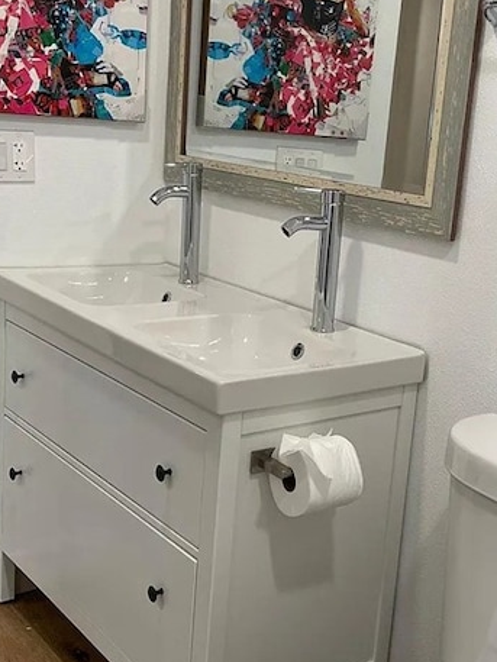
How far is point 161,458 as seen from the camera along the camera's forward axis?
5.50 ft

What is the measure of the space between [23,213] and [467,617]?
1.38 meters

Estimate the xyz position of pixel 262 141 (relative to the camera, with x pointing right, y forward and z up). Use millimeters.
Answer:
(34, 2131, 425)

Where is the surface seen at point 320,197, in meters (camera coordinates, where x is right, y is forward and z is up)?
(0.15, 1.95, 0.27)

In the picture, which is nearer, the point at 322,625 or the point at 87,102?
the point at 322,625

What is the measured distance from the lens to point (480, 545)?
1.40 meters

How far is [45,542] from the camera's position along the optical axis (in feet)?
6.98

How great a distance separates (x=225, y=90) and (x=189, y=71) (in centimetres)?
14

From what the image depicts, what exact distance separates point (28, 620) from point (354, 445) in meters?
1.05

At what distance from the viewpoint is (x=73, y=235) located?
7.66 ft

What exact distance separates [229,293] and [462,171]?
690 millimetres

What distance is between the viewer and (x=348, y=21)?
6.17 ft

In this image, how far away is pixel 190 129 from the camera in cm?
233

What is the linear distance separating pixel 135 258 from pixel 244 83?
551 mm

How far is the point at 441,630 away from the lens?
163 centimetres

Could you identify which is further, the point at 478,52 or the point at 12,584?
the point at 12,584

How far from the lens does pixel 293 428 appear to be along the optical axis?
1601 millimetres

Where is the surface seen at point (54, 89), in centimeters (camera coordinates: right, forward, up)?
(-44, 221, 55)

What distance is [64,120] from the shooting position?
7.40ft

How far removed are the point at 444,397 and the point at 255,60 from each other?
90 cm

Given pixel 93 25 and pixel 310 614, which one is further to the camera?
pixel 93 25
